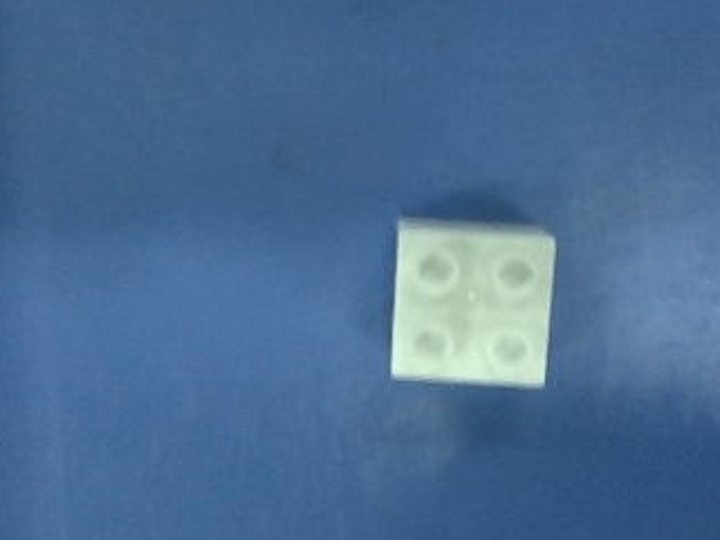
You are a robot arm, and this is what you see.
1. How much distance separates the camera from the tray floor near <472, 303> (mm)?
221 mm
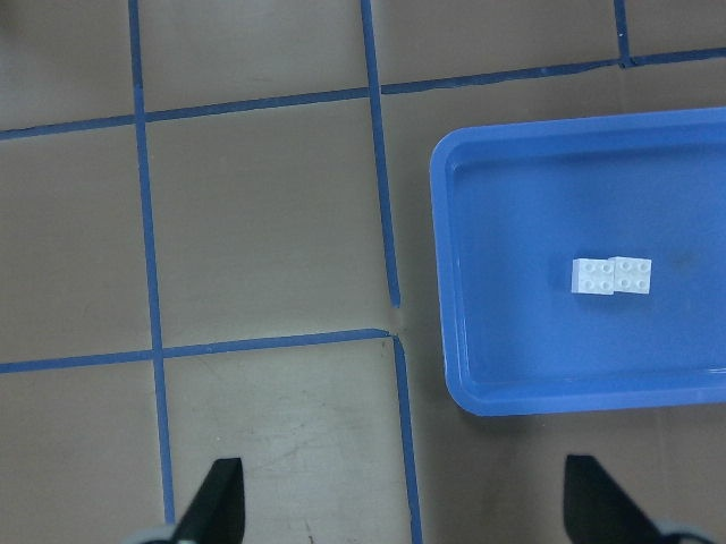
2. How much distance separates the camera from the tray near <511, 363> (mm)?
506 mm
